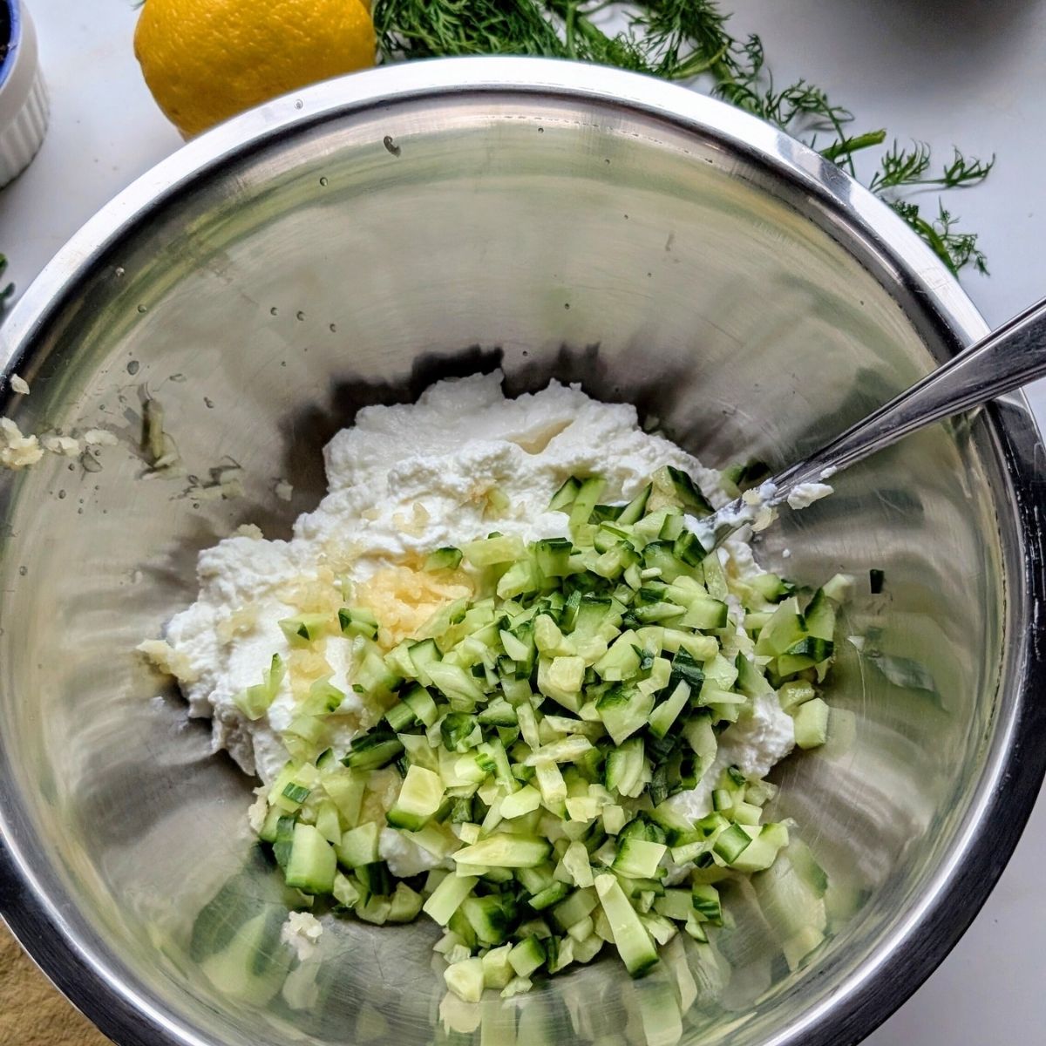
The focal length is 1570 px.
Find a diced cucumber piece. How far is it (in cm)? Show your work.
Location: (626, 927)
Opposite edges: (602, 874), (645, 972)
Size in pixels = √((645 - 602)² + (972 - 874)²) = 107 px
Real size ≈ 2.5 cm
Distance = focal length · real size / size in pixels = 1570 · 2.5 / 107 = 36.7 cm
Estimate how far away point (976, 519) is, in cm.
36.1
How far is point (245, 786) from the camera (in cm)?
40.8
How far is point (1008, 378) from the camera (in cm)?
34.0
